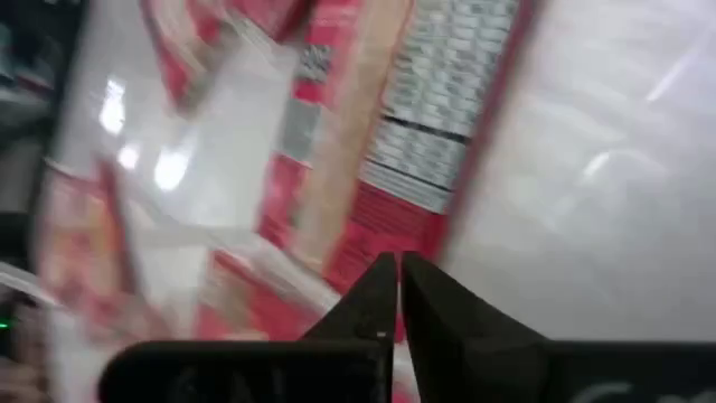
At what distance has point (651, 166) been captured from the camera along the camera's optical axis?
0.095 metres

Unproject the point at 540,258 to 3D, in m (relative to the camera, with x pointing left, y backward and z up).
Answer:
(-0.055, -0.110, -0.016)

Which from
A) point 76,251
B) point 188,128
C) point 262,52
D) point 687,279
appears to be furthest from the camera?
point 76,251

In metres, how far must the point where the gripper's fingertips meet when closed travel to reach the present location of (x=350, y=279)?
0.043

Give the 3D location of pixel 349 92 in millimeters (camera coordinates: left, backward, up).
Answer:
(4, -155, 48)

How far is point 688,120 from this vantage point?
9.1 centimetres

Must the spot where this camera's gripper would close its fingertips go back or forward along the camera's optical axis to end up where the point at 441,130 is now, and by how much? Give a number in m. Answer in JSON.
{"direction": "forward", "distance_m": 0.019}

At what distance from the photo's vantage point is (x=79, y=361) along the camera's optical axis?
390 millimetres

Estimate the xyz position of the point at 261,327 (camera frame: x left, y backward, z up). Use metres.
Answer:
(0.048, -0.178, -0.061)

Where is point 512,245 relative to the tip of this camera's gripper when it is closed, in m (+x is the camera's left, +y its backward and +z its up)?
(-0.039, -0.007, 0.005)

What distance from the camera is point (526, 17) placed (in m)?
0.116

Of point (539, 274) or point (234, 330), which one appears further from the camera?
point (234, 330)

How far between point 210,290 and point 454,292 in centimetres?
16.5

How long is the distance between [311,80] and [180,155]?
15.1cm

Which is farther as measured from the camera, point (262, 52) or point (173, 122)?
point (173, 122)

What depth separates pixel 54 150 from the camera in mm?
521

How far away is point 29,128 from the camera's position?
19.28 inches

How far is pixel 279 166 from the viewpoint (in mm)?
184

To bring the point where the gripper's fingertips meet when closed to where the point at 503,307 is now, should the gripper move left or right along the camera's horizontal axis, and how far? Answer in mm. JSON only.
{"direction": "right", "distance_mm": 36}

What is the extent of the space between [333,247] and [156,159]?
0.725 ft

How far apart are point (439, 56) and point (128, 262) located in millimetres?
315

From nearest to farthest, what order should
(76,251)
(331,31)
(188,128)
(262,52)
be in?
1. (331,31)
2. (262,52)
3. (188,128)
4. (76,251)

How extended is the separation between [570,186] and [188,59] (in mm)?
245

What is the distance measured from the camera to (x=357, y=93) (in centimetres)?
15.2

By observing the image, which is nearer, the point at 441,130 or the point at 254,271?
the point at 441,130

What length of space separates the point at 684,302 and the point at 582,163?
0.139 feet

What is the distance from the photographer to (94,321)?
338mm
